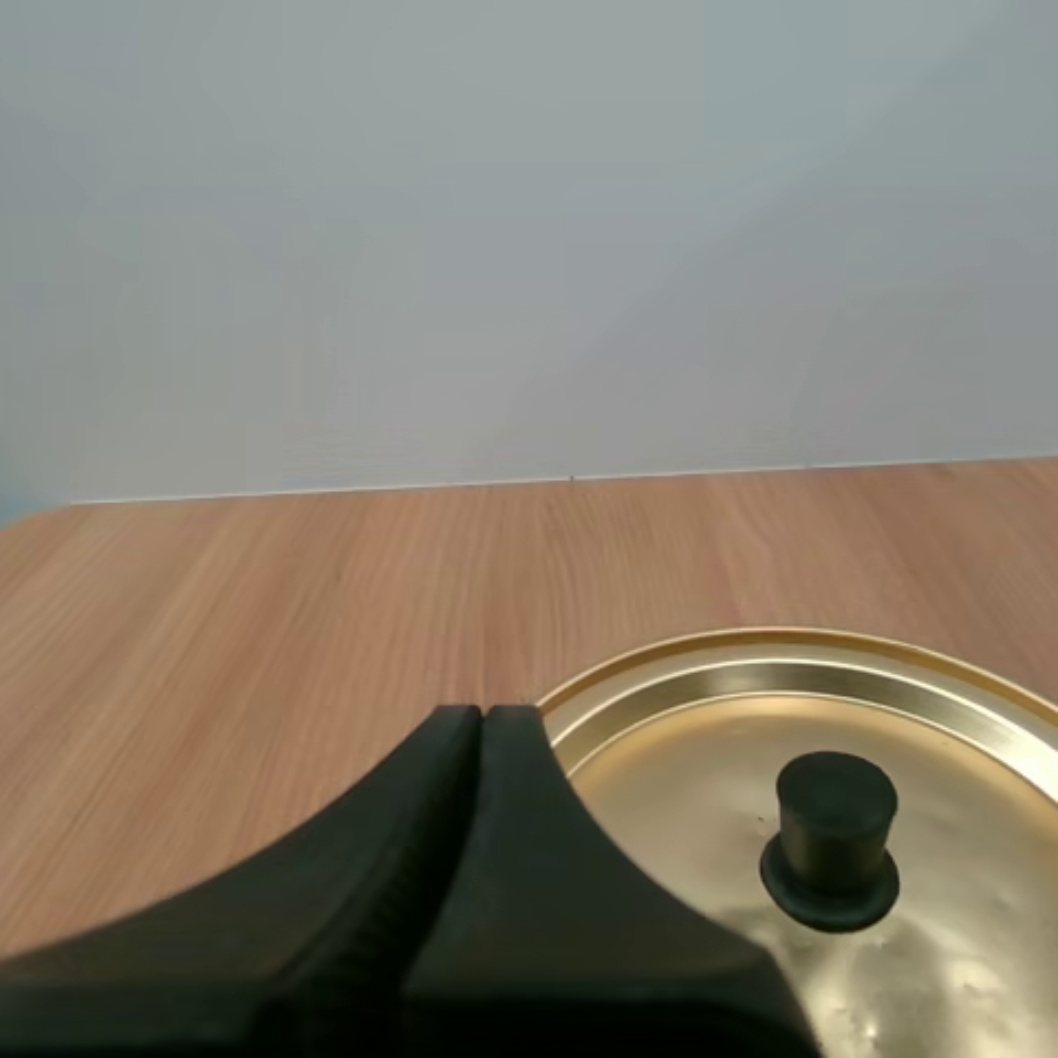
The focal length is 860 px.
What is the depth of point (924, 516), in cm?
44.1
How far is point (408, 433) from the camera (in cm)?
48.1
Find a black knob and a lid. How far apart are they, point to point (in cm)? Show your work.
Black knob: pixel (825, 869), depth ≈ 17.0 cm
Lid: pixel (964, 876), depth ≈ 18.9 cm
Difference across the image ≈ 3.8 cm
Depth difference = 18.9 - 17.0 = 1.9 cm
Distance = √(difference across the image² + depth difference²) = √(3.8² + 1.9²) = 4.2 cm
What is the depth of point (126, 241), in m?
0.420
